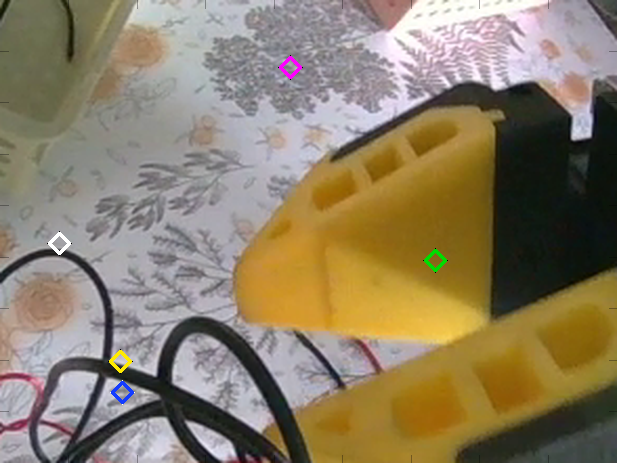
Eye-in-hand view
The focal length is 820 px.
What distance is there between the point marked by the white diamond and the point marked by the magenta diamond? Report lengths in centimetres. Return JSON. {"value_cm": 20.2}
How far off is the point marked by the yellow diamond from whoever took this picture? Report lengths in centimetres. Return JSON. {"value_cm": 39.8}
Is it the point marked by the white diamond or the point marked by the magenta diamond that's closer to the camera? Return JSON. {"value": "point marked by the white diamond"}
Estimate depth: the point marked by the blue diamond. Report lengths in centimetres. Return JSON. {"value_cm": 39.2}
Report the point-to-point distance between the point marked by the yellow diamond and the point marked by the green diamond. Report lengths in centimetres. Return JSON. {"value_cm": 25.8}
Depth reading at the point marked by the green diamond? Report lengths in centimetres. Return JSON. {"value_cm": 17.7}
